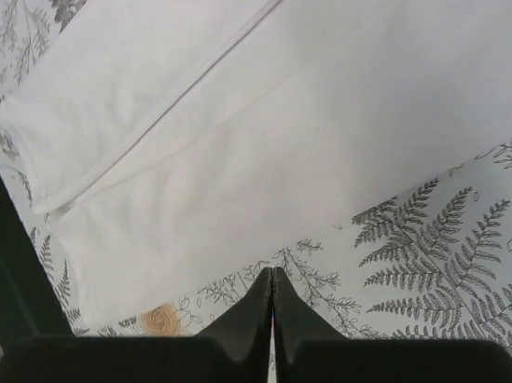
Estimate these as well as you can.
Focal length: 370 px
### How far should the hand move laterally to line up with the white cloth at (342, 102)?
right 1.6 in

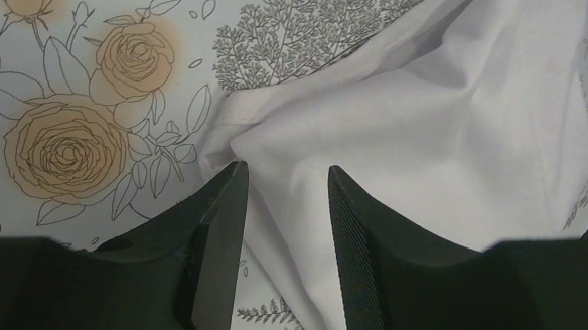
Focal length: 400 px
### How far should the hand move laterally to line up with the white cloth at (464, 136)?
right 3.6 in

